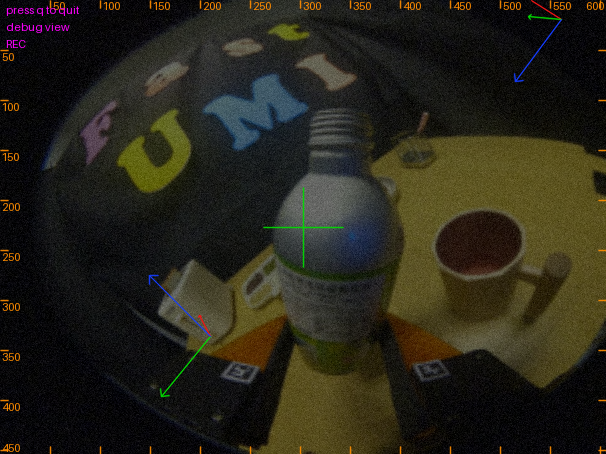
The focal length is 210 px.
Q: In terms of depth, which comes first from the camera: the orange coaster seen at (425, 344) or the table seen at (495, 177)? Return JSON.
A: {"estimate": "orange coaster"}
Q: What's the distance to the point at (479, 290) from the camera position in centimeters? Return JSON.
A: {"estimate_cm": 10.2}
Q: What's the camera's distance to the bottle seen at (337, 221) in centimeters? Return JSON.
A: {"estimate_cm": 7.2}
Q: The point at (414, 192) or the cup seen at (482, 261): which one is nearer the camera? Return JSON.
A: {"estimate": "cup seen at (482, 261)"}
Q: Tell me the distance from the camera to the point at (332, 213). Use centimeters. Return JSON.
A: {"estimate_cm": 7.3}
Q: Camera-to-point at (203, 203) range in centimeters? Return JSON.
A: {"estimate_cm": 64.4}
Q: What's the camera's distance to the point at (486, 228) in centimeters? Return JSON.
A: {"estimate_cm": 13.7}
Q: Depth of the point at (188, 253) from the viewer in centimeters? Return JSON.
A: {"estimate_cm": 64.5}
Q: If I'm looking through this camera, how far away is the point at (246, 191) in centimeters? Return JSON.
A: {"estimate_cm": 68.2}
